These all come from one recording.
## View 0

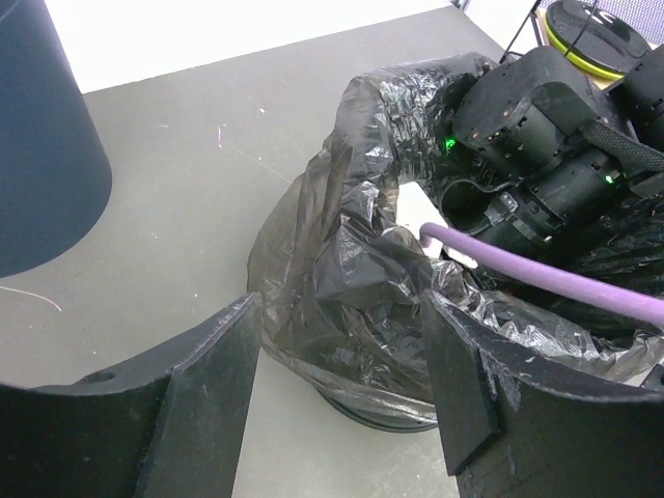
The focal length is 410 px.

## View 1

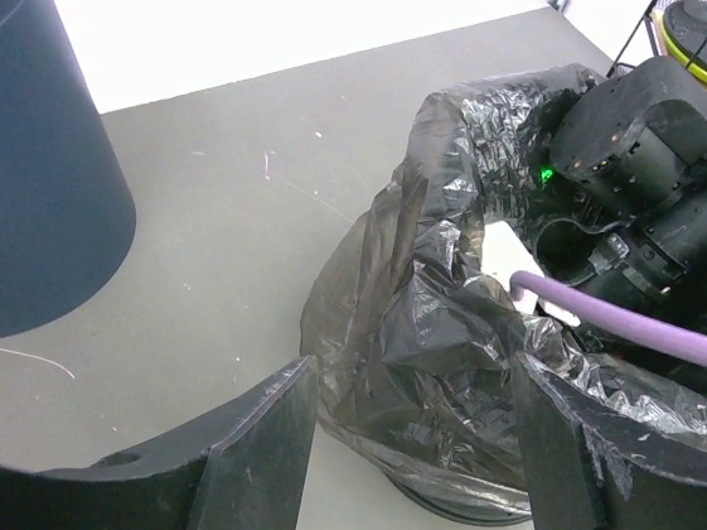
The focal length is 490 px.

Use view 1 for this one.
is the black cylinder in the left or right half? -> left
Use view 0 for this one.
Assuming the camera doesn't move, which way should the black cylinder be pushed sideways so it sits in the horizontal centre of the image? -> right
